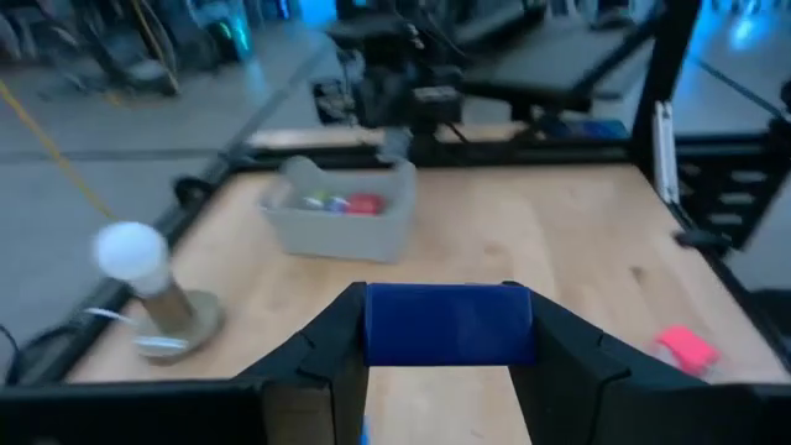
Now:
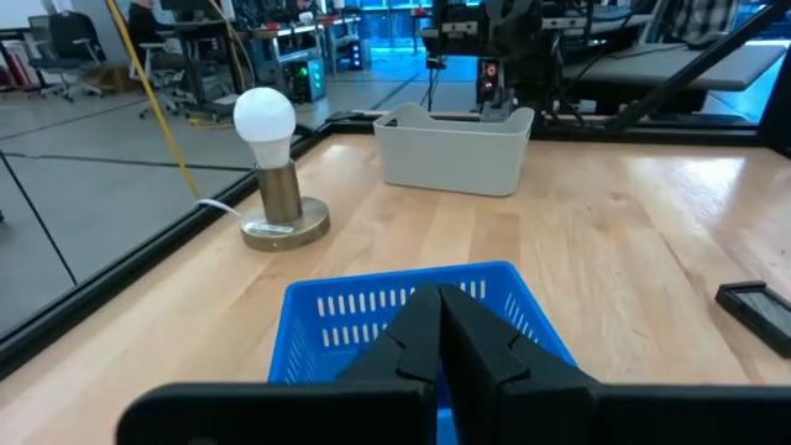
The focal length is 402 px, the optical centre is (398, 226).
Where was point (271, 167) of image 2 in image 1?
[149, 294]
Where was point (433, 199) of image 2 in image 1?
[324, 271]
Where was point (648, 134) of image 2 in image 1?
[534, 156]
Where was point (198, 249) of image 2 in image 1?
[95, 368]
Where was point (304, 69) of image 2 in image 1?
[227, 29]
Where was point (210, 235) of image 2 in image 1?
[107, 347]
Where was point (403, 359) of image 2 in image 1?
on the gripper
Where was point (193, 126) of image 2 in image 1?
[110, 103]
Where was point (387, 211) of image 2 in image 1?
[279, 297]
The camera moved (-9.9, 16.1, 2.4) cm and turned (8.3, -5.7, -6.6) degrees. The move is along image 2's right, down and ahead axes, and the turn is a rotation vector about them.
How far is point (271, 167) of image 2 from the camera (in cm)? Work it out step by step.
In image 1: (149, 294)
Lens distortion: small
Corrected for the turn = (149, 294) rotated by (-8.3, 5.7, 6.6) degrees = (186, 324)
Shift in y = 324 − 167 = 157 px
Pixels from centre = 324 − 226 = 98 px
Depth = (focal length × move down − pixels from centre × move ahead) ÷ shift = (402 × 16.1 − 98 × 2.4) ÷ 157 = (6472.2 − 235.2) ÷ 157 = 6237 ÷ 157 = 39.7 cm
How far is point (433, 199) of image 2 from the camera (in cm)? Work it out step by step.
In image 1: (324, 271)
Lens distortion: small
Corrected for the turn = (324, 271) rotated by (-8.3, 5.7, 6.6) degrees = (355, 323)
Shift in y = 323 − 199 = 124 px
Pixels from centre = 323 − 226 = 97 px
Depth = (focal length × move down − pixels from centre × move ahead) ÷ shift = (402 × 16.1 − 97 × 2.4) ÷ 124 = (6472.2 − 232.8) ÷ 124 = 6239.4 ÷ 124 = 50.3 cm
